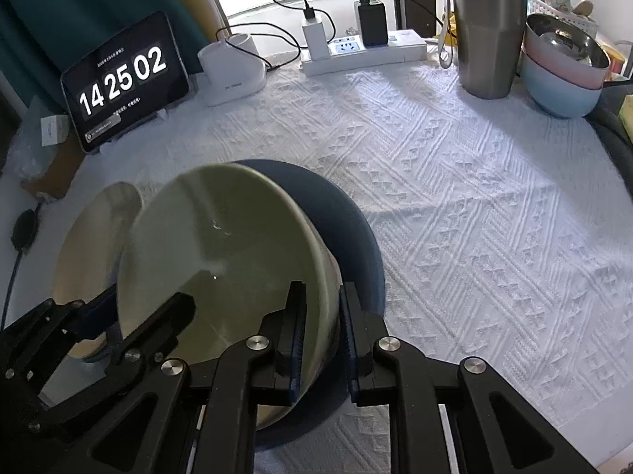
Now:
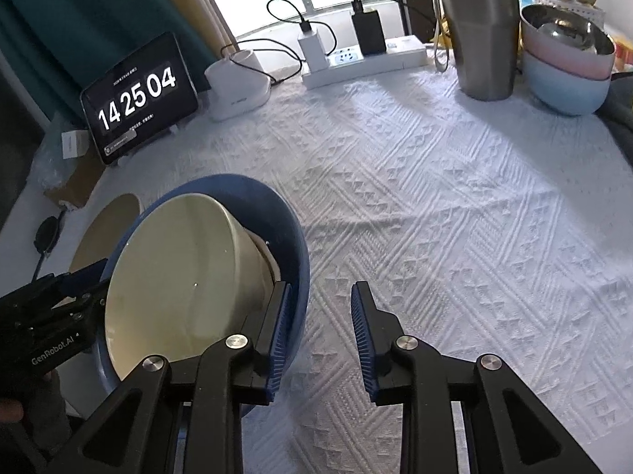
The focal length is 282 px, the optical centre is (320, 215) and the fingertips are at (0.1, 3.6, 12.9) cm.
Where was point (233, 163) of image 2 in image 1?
[235, 150]
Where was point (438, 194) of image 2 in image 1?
[452, 186]
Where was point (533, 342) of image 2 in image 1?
[544, 317]
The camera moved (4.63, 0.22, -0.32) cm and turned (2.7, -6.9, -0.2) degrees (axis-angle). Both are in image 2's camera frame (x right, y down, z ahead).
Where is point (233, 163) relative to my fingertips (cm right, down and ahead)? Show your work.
Match in image 1: (235, 150)
Lens distortion: small
Without the rotation = (235, 150) rotated by (-2.7, 6.9, 0.2) degrees = (272, 165)
Parallax in x = 272 − 233 = 39 px
Pixels from centre = 272 − 320 = -48 px
Depth = (focal length × move right − pixels from centre × move ahead) / parallax = (282 × 4.63 − (-48) × (-0.32)) / 39 = (1305.66 − 15.36) / 39 = 1290.3 / 39 = 33.1 cm
Right of the camera ≈ -10.7 cm
Down from the camera ≈ -6.4 cm
Offset = (right, down, depth) − fingertips = (-10.7, -6.4, 33.1) − (0.1, 3.6, 12.9) = (-10.8, -10.0, 20.2) cm
Between the fingers? no
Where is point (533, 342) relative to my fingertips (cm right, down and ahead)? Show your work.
Match in image 1: (544, 317)
Lens distortion: too large to triangulate
Estimated depth ≈ 12.8 cm
Right of the camera ≈ 13.7 cm
Down from the camera ≈ 8.2 cm
Offset = (right, down, depth) − fingertips = (13.7, 8.2, 12.8) − (0.1, 3.6, 12.9) = (13.6, 4.6, -0.1) cm
Between the fingers? no
